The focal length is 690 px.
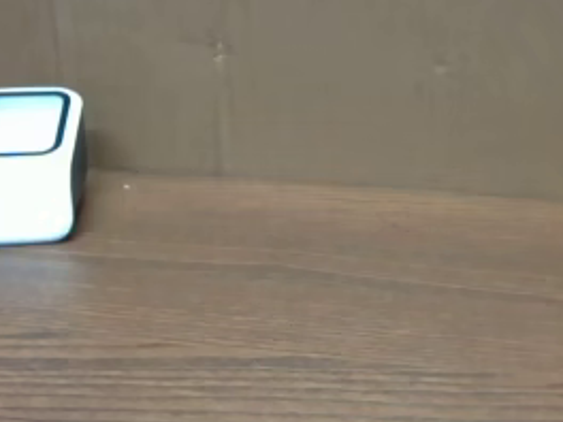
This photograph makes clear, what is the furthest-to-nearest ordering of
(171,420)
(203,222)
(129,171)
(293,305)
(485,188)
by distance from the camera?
(129,171), (485,188), (203,222), (293,305), (171,420)

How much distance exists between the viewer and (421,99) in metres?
0.59

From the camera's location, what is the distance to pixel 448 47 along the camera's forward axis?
0.57 m

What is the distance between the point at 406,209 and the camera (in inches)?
23.14

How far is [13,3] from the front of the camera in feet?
2.05

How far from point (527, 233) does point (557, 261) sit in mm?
48

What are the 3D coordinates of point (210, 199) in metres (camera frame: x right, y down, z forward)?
(-0.060, -0.010, 0.609)

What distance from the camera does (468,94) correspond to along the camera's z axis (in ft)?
1.91

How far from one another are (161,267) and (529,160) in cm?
32.9

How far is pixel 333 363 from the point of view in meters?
0.40

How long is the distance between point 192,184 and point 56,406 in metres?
0.29

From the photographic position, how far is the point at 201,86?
625mm

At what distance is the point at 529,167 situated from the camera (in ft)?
1.96

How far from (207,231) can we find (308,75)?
0.16m

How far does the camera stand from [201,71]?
61.9cm

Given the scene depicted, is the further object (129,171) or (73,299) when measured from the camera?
(129,171)

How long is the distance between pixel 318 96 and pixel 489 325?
0.26 metres

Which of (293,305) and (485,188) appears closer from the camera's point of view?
(293,305)

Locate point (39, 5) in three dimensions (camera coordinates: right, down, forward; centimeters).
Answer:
(-21.1, -18.1, 62.1)

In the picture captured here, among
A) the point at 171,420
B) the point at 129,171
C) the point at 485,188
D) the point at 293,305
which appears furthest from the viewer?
the point at 129,171

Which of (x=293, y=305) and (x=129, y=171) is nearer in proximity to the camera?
(x=293, y=305)

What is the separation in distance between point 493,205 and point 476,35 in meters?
0.15

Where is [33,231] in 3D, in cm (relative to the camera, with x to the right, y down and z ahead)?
(-18.4, 1.5, 53.2)
